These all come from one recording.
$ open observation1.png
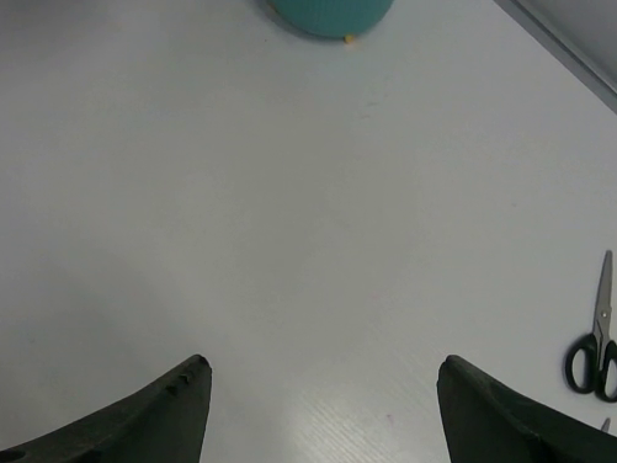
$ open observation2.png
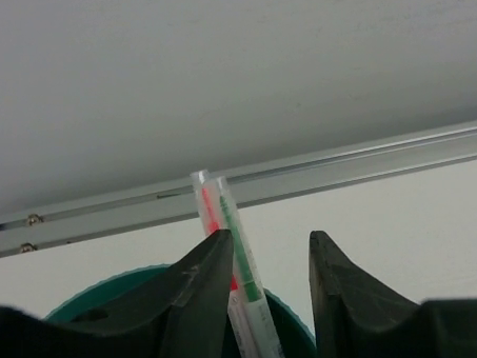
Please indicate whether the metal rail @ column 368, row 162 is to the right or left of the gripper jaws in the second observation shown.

right

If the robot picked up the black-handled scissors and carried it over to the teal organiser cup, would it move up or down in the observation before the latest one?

up

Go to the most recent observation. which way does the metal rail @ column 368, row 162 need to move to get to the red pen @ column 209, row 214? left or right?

left

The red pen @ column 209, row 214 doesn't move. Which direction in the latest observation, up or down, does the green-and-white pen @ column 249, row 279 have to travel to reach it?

up

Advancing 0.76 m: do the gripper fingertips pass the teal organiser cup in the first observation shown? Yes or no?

yes

